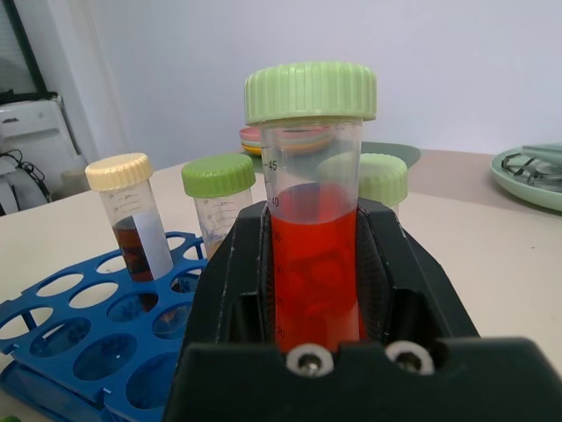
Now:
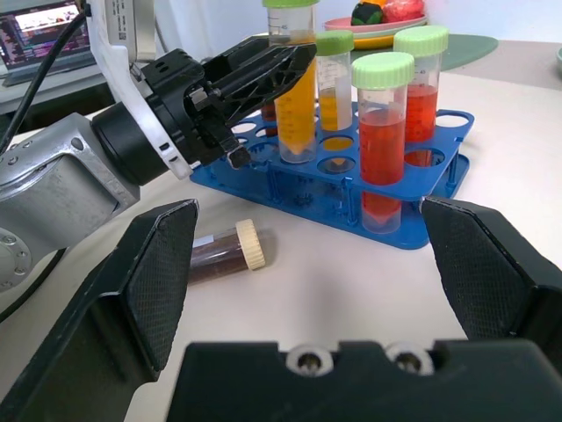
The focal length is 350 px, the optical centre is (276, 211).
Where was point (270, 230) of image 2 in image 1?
out of view
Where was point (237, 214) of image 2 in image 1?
out of view
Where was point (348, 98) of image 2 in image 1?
hidden
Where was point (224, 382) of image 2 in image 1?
on the gripper
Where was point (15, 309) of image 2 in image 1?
out of view
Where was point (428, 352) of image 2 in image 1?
on the gripper
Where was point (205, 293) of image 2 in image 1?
out of view
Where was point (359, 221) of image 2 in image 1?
out of view
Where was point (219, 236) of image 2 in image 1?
out of view
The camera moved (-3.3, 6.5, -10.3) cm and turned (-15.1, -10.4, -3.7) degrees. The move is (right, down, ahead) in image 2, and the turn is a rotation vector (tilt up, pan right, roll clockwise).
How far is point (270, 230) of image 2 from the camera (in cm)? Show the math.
Match in image 1: out of view, so can't triangulate
Depth by eye ≈ 25.2 cm
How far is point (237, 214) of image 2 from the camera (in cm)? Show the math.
Match in image 1: out of view, so can't triangulate
Depth by eye ≈ 27.7 cm
